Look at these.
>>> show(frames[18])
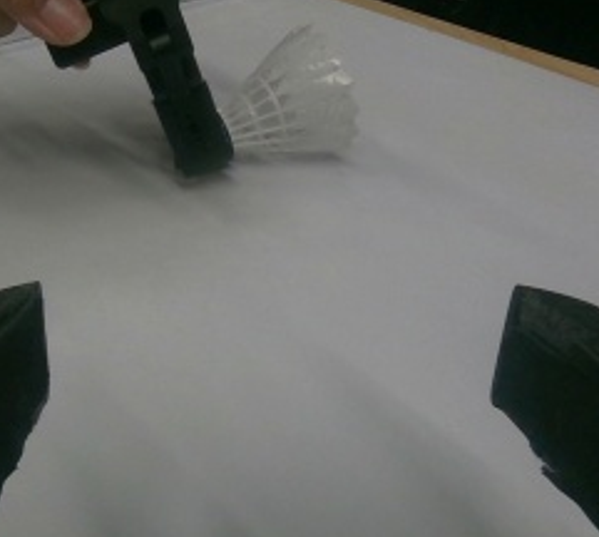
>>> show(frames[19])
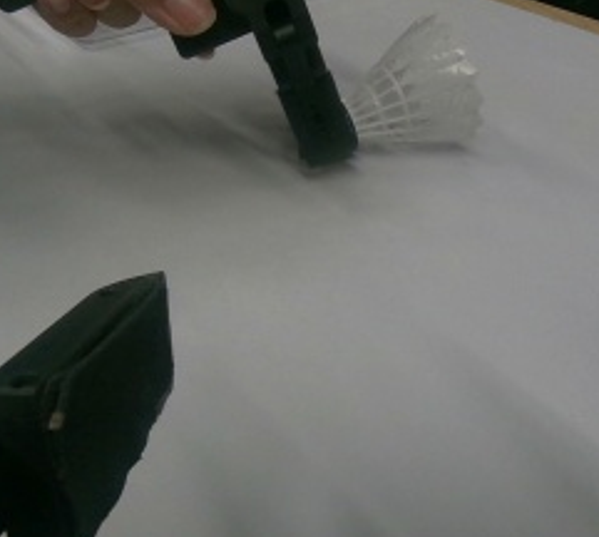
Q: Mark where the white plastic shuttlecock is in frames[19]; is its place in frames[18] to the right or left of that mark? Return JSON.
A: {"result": "left"}
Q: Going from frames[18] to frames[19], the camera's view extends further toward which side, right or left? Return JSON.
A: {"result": "left"}
